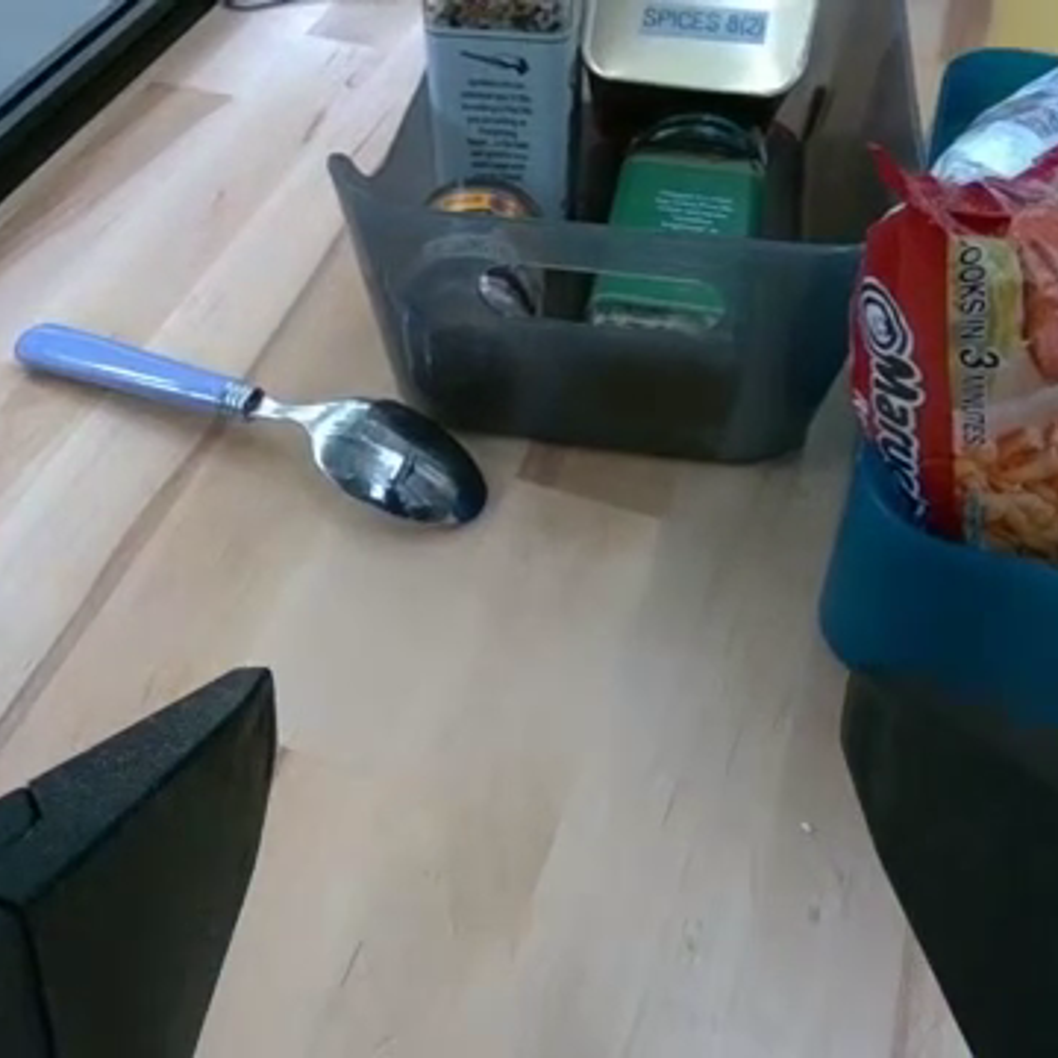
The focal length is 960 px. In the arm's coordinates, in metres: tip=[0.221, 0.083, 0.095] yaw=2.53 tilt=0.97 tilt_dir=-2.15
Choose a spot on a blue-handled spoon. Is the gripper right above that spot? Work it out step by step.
Blue-handled spoon: pixel (401, 462)
Where the gripper would land: (552, 940)
Error right in the image ≈ -0.036 m
Error up in the image ≈ 0.120 m
Image right, in the arm's axes = (cos(yaw), sin(yaw)) = (cos(2.53), sin(2.53)) = (-0.819, 0.574)
Image up, in the arm's axes = (-sin(yaw), cos(yaw)) = (-0.574, -0.819)
Move = error right × image right + error up × image up = -0.036 × (-0.819, 0.574) + 0.120 × (-0.574, -0.819) = (-0.039, -0.119) m
Goal = tip + move = (0.221, 0.083) + (-0.039, -0.119) = (0.182, -0.036) m
Distance to move = √((-0.039)² + (-0.119)²) = 0.125 m
Lined up (within 0.02 m)? 0.125 ≥ 0.02, so no
